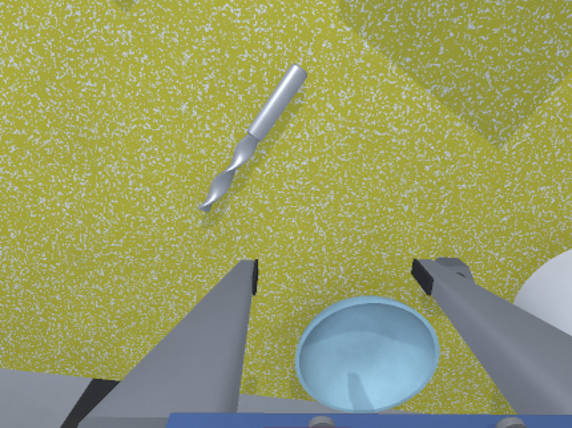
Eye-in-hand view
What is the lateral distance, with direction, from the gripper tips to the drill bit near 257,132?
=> left by 38 millimeters
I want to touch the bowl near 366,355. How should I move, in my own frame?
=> right by 47 millimeters; down by 127 millimeters; forward by 74 millimeters
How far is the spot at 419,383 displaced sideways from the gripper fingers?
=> right by 82 millimeters
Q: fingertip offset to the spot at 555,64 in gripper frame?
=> right by 141 millimeters; up by 91 millimeters; forward by 83 millimeters
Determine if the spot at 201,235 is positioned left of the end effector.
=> yes
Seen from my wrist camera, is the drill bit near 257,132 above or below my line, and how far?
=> up by 52 millimeters
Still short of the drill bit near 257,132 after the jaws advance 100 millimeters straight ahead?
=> no
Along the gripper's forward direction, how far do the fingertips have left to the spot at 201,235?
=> approx. 78 millimeters
